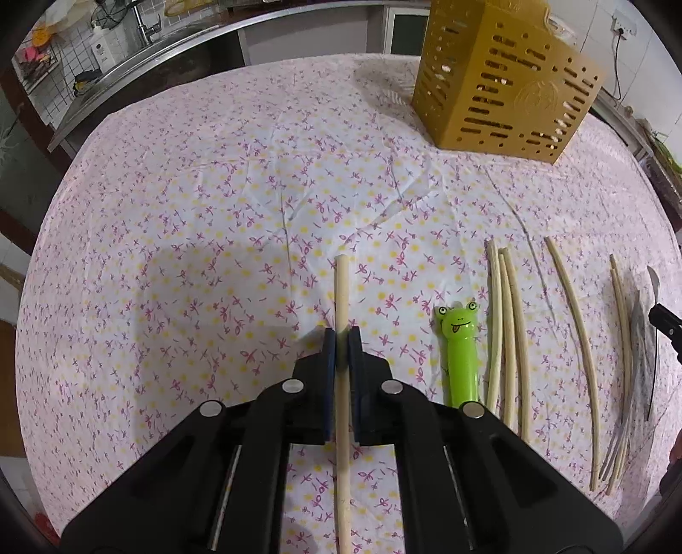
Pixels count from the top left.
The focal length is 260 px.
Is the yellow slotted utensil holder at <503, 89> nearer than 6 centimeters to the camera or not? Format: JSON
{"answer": false}
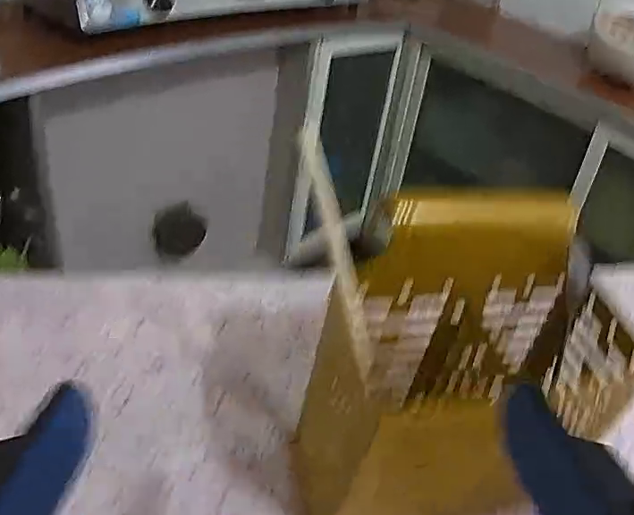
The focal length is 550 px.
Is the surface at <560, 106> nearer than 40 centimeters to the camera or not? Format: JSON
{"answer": false}
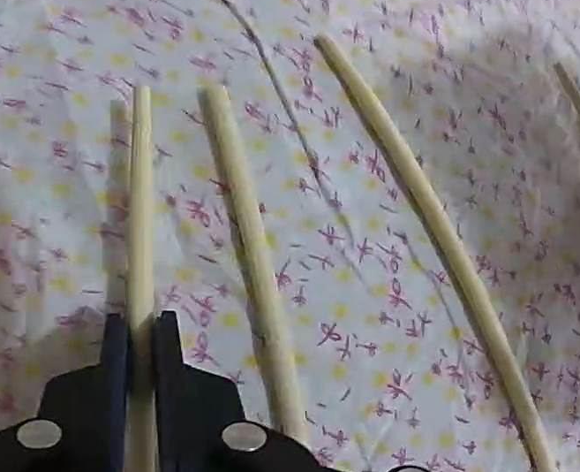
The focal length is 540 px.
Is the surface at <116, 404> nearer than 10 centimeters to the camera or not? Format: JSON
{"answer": true}
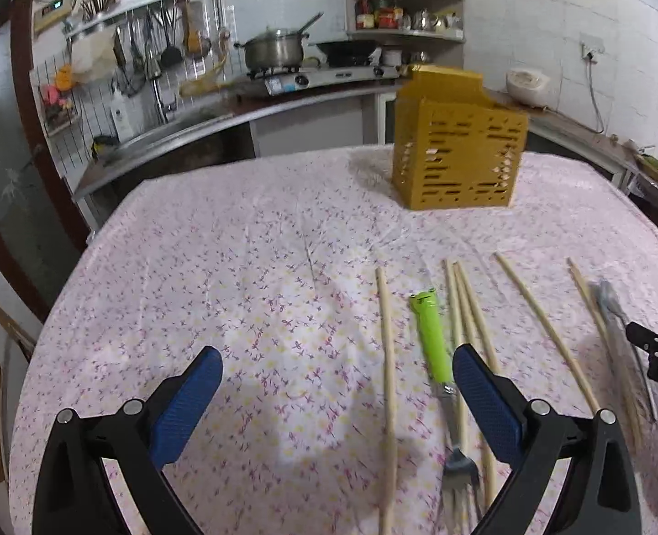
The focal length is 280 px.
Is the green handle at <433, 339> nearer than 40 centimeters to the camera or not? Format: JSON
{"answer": true}
